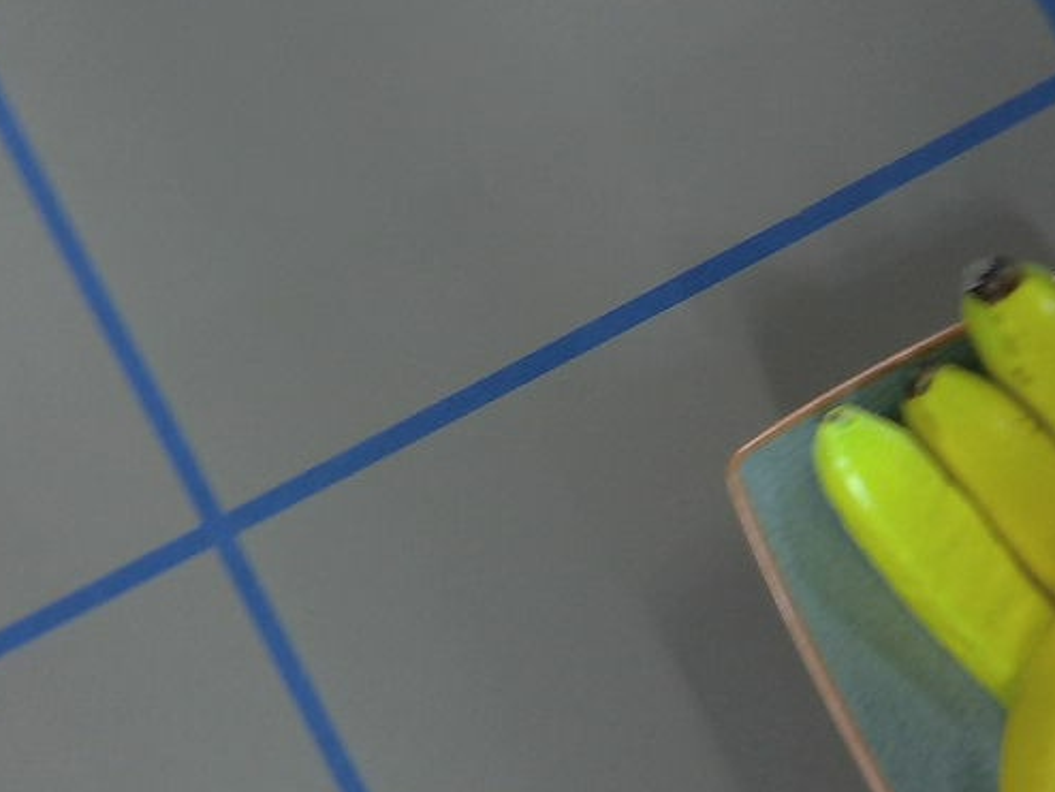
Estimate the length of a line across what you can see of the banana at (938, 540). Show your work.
Actual span ≈ 3.7 cm
Endpoints: (887, 582), (975, 511)
Apparent span = √((975 − 887)² + (582 − 511)²) = 113 px
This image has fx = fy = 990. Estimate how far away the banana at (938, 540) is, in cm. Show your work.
Distance = focal length × actual span ÷ apparent span = 990 × 3.7 ÷ 113 = 32.4 cm
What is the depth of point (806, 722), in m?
0.395
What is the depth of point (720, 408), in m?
0.402
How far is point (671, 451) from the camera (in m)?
0.402
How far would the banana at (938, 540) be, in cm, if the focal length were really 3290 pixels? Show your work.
Distance = focal length × actual span ÷ apparent span = 3290 × 3.7 ÷ 113 = 107.7 cm
